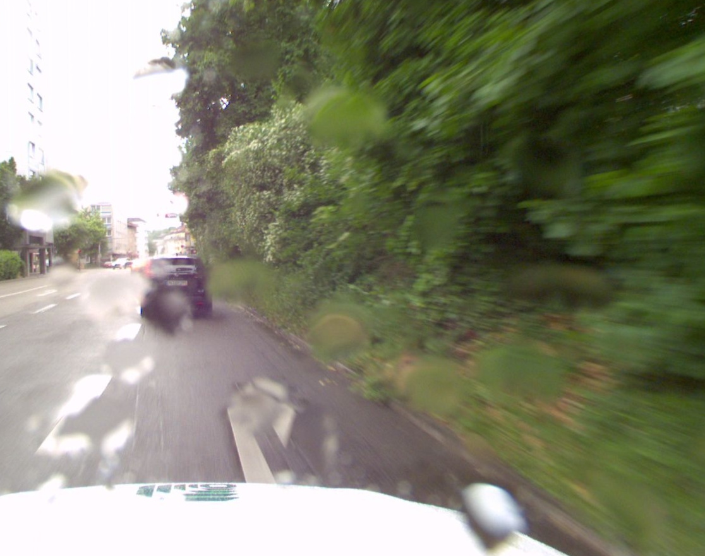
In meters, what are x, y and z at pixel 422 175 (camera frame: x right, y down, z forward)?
(0.58, -0.96, 6.12)

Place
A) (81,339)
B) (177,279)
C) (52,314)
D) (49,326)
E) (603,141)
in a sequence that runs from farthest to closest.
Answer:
(52,314)
(177,279)
(49,326)
(81,339)
(603,141)

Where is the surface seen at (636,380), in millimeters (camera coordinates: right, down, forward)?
(1776, 661, 4826)

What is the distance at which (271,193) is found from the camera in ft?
47.8

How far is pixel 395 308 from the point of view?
23.4 feet

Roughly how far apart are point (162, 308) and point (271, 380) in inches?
286

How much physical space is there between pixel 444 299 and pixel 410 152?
151 cm

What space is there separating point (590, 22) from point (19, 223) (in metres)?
53.4

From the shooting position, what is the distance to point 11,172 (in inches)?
1819

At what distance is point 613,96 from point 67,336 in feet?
31.6

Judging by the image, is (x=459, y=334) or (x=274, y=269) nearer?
(x=459, y=334)

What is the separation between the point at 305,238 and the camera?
517 inches

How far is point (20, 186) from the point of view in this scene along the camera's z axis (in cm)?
4853

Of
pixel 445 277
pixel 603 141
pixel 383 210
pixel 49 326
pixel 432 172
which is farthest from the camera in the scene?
pixel 49 326

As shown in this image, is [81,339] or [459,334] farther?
[81,339]

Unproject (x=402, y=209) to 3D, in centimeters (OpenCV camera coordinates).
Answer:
(50, -79, 756)

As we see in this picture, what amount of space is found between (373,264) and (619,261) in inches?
256

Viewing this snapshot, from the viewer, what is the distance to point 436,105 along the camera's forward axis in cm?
511

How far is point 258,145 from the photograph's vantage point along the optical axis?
14499 millimetres

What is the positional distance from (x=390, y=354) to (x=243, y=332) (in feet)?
17.1

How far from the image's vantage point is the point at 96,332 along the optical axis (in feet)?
38.3

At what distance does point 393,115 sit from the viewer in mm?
6237

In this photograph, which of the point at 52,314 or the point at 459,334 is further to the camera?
the point at 52,314
